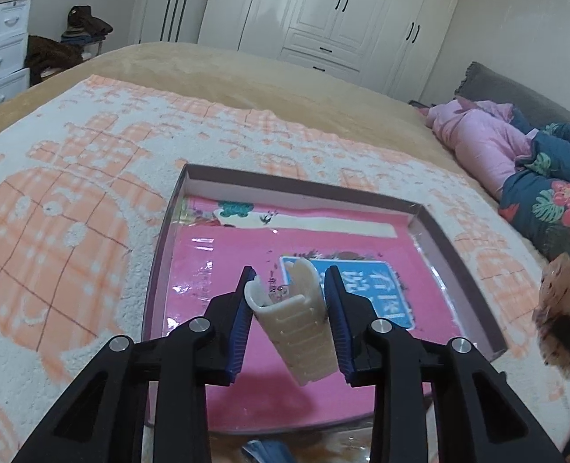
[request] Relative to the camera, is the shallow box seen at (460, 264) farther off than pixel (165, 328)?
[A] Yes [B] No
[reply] A
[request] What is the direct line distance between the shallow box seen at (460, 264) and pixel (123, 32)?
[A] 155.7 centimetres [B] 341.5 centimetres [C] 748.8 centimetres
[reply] B
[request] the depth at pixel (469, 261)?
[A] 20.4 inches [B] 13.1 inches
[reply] B
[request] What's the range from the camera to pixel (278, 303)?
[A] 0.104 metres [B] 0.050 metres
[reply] A
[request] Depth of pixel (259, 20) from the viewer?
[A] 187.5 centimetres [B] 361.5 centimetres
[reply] A
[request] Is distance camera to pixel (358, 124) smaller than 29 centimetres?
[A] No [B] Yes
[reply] A
